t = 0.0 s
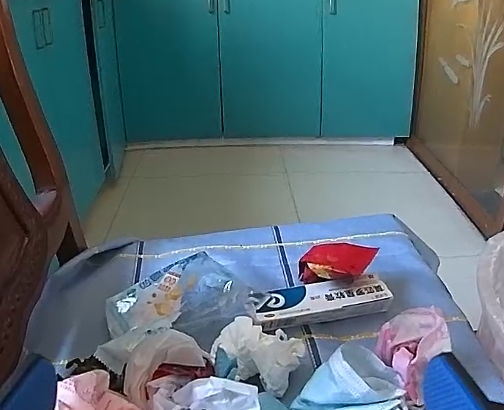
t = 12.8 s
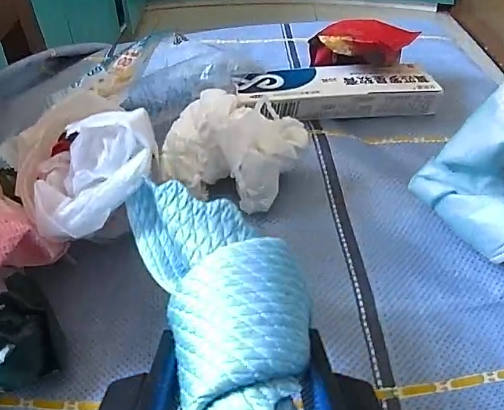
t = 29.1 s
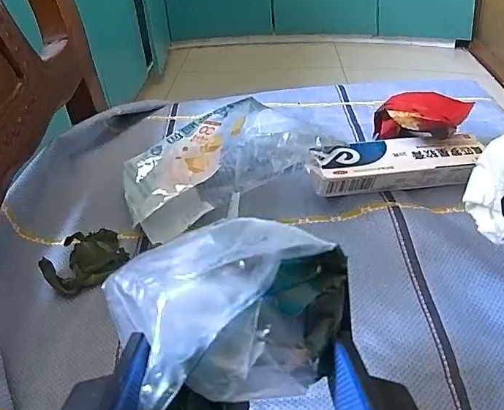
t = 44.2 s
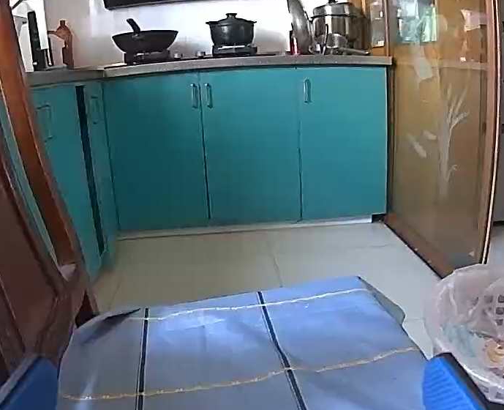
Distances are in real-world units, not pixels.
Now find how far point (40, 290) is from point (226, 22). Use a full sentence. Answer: The straight-line distance between point (226, 22) and point (40, 290) is 189 cm.
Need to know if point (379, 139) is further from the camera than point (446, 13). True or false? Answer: True.
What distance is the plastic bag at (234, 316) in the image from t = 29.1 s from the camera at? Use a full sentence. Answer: The plastic bag at (234, 316) in the image from t = 29.1 s has a depth from the camera of 10 cm.
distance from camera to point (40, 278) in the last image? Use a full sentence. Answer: The distance from the camera to point (40, 278) in the last image is 43 cm.
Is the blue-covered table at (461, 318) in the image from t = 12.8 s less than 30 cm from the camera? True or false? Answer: True.
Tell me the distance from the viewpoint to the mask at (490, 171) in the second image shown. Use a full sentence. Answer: Measured from the camera, the mask at (490, 171) in the second image shown is 16 cm away.
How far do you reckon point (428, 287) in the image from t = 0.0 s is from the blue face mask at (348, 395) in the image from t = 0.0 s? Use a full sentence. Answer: Between point (428, 287) in the image from t = 0.0 s and the blue face mask at (348, 395) in the image from t = 0.0 s, the distance is 20 cm.
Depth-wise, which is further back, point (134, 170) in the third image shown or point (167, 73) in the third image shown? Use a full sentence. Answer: Between point (134, 170) in the third image shown and point (167, 73) in the third image shown, the object deeper in the scene is point (167, 73) in the third image shown.
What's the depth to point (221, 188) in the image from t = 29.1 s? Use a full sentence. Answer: The camera depth at point (221, 188) in the image from t = 29.1 s is 29 cm.
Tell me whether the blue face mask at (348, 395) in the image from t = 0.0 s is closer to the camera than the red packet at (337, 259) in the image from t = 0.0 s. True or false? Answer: True.
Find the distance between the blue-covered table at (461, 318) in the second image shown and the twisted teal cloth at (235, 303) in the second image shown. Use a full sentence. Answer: Measured in 3D, the distance from the blue-covered table at (461, 318) in the second image shown to the twisted teal cloth at (235, 303) in the second image shown is 12 cm.
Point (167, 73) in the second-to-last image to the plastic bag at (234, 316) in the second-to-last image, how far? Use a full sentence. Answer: The direct distance between point (167, 73) in the second-to-last image and the plastic bag at (234, 316) in the second-to-last image works out to 163 cm.
